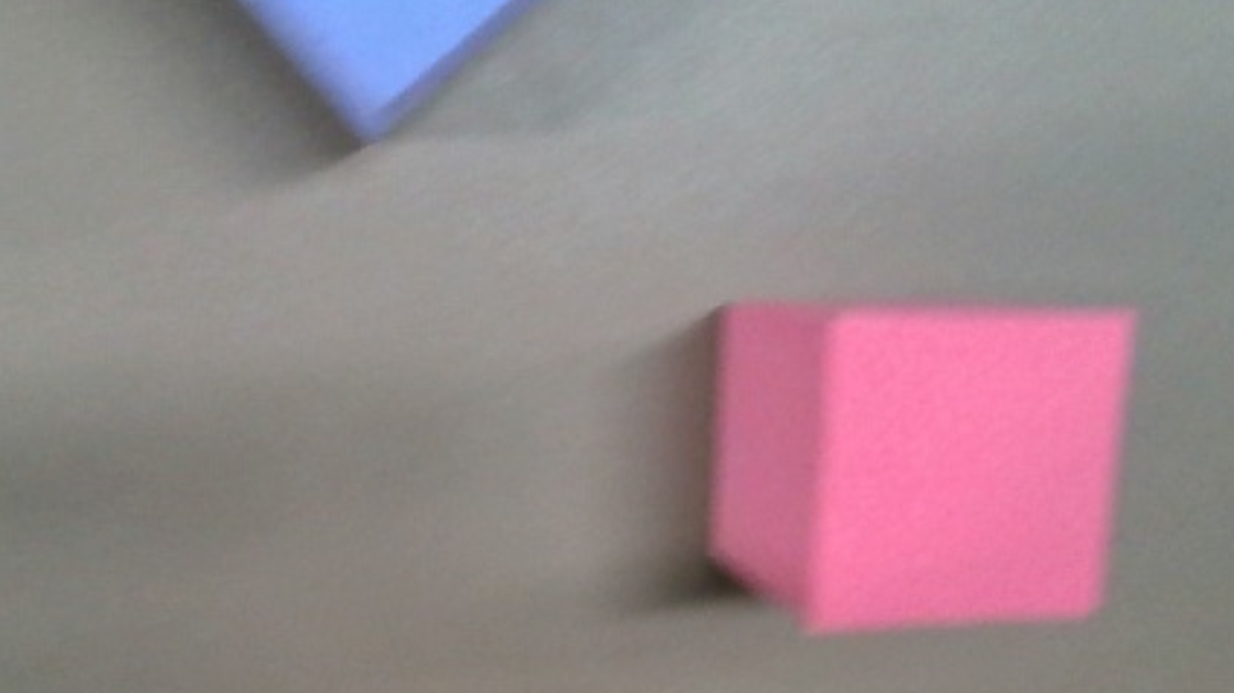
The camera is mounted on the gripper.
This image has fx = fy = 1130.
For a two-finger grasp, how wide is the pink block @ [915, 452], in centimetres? 8.0 cm.
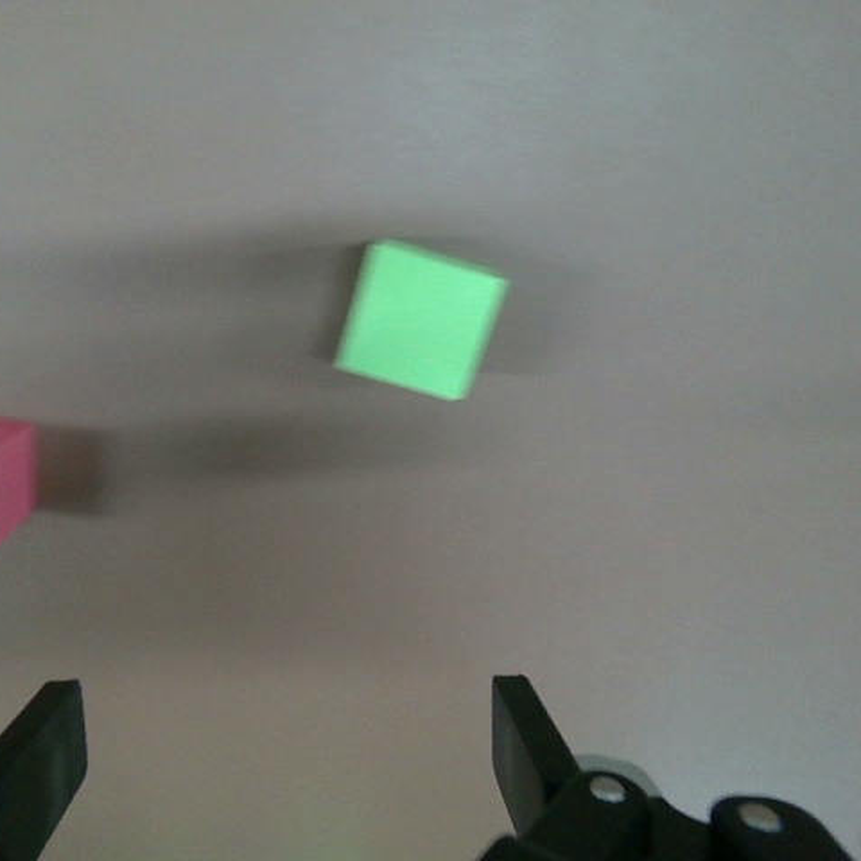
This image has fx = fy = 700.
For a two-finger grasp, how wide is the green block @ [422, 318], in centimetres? 6.5 cm.
